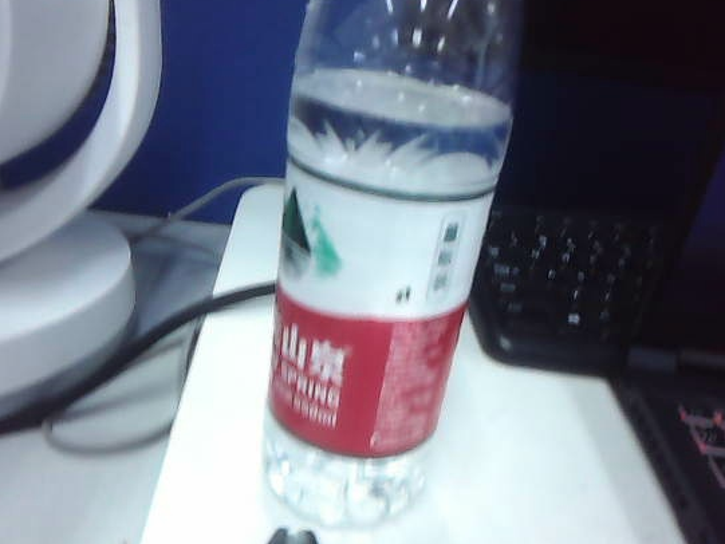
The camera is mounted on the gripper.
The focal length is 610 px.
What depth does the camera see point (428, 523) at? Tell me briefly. Looking through the camera, point (428, 523) is about 0.220 metres away.
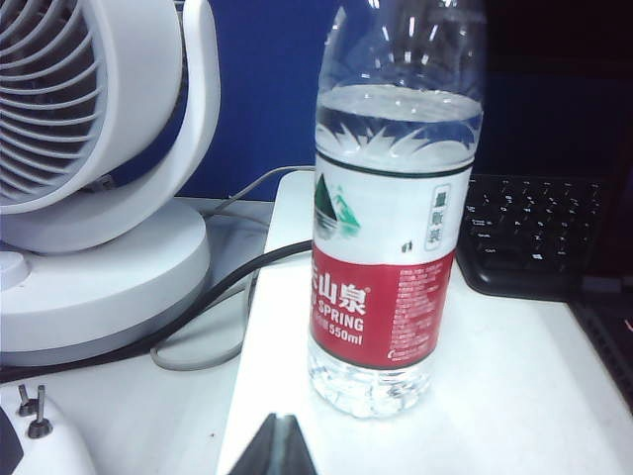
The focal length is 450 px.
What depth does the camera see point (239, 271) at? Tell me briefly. Looking through the camera, point (239, 271) is about 0.327 metres away.
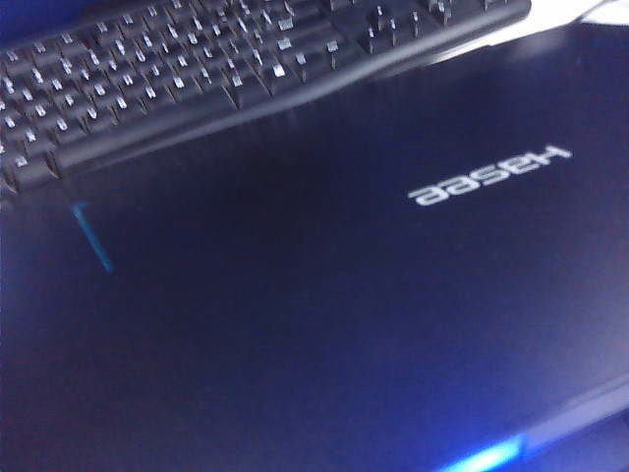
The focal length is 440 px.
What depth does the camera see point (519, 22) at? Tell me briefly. Looking through the camera, point (519, 22) is about 0.258 metres away.
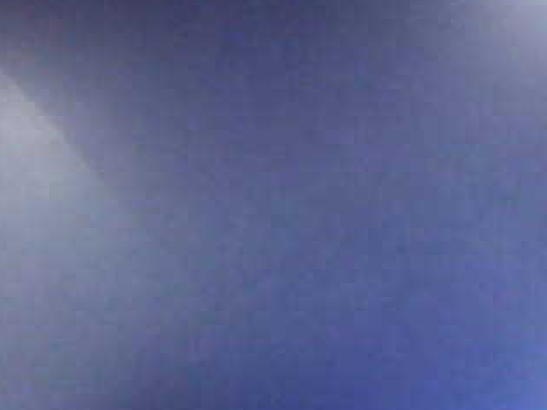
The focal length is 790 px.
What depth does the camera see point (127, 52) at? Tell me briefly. Looking through the camera, point (127, 52) is about 0.124 metres away.
